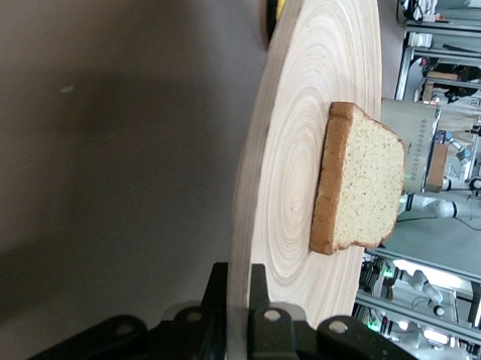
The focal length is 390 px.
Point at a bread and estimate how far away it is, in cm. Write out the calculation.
Location: (363, 158)
Edges: (351, 244), (370, 118)
Apparent size = sqrt((370 - 351)^2 + (244 - 118)^2) = 127 px
Real size ≈ 10.4 cm
Distance from the camera = focal length * real size / apparent size = 390 * 10.4 / 127 = 31.9 cm
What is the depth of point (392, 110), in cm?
107.3
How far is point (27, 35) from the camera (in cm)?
16.4
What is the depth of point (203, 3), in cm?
27.5
